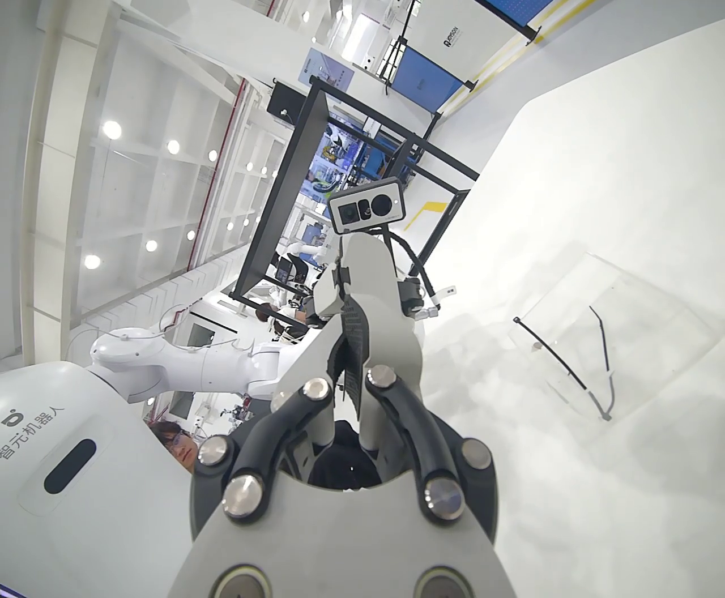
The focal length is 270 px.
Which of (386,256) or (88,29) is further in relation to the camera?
(88,29)

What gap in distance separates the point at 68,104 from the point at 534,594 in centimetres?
380.8

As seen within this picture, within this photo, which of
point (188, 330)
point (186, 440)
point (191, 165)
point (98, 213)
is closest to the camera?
point (186, 440)

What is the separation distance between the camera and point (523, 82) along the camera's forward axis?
1698 millimetres

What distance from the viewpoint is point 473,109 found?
7.933 ft

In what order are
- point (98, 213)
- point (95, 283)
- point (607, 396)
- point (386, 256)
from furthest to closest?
1. point (95, 283)
2. point (98, 213)
3. point (607, 396)
4. point (386, 256)

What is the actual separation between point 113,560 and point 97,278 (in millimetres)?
4327

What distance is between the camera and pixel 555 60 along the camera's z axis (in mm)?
1451

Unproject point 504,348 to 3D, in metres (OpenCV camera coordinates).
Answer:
(0.172, 0.062, 0.315)

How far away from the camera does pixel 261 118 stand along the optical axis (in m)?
4.518

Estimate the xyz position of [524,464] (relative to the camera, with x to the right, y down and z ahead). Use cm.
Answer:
(14.6, 14.5, 23.3)

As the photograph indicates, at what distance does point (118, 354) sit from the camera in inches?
17.95

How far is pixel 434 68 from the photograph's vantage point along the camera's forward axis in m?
2.342

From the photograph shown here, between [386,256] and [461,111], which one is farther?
[461,111]

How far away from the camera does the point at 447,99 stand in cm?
263.0

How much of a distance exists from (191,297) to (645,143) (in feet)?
18.245

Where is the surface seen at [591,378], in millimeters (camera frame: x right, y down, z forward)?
(191, 67, 214)

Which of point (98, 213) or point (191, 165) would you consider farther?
point (191, 165)

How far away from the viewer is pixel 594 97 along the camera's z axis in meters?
0.346

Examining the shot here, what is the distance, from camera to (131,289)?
13.253 ft

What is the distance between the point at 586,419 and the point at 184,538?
47.4 centimetres

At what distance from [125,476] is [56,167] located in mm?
3480

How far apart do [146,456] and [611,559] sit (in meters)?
0.502
